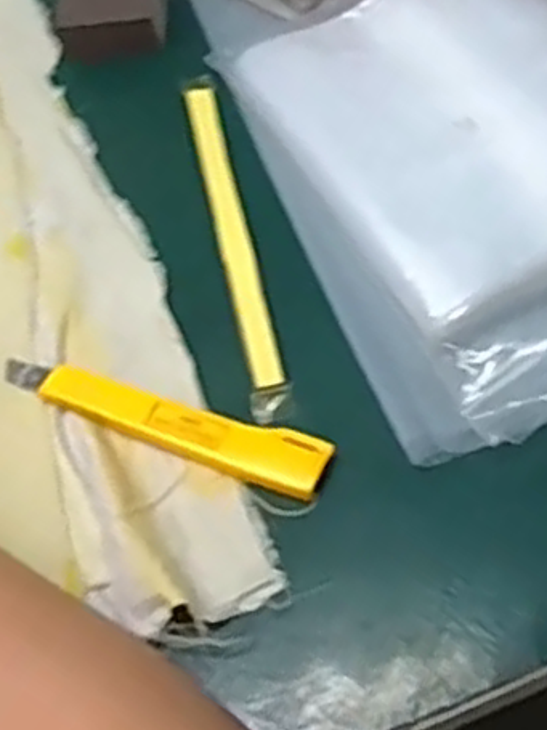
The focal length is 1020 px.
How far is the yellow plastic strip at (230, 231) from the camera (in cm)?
44.7
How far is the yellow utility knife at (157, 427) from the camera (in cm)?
37.9
